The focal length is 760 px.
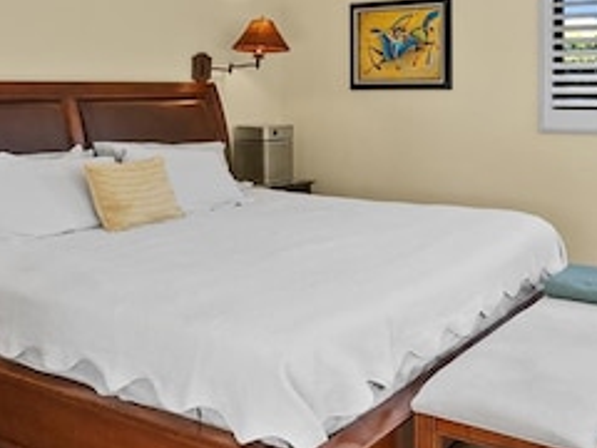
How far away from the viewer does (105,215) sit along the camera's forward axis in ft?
11.6

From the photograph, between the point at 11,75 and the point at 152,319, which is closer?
the point at 152,319

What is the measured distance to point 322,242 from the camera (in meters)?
3.18

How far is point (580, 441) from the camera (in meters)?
1.99

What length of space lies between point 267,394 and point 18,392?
1.11m

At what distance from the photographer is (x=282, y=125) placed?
570 cm

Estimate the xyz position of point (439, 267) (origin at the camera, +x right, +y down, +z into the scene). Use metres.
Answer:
(0.53, 0.15, 2.81)

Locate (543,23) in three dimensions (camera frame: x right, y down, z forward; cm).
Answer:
(151, -123, 440)

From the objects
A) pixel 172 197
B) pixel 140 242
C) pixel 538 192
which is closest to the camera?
pixel 140 242

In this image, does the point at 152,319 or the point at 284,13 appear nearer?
the point at 152,319

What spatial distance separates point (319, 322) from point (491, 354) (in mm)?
604

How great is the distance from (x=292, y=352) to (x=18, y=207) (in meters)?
1.82

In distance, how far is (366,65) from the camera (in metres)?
5.29

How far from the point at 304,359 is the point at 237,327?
0.76 feet

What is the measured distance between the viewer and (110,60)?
459 cm

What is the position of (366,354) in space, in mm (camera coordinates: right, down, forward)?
(210, 370, 2291)

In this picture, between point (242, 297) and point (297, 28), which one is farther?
point (297, 28)

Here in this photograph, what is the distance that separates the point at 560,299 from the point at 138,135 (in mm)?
2654

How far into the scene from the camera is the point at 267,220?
369cm

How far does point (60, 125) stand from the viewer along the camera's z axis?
4.19m

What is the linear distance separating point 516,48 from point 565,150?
71 cm

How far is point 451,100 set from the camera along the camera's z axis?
16.1 ft

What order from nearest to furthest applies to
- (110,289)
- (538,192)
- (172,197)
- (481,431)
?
1. (481,431)
2. (110,289)
3. (172,197)
4. (538,192)
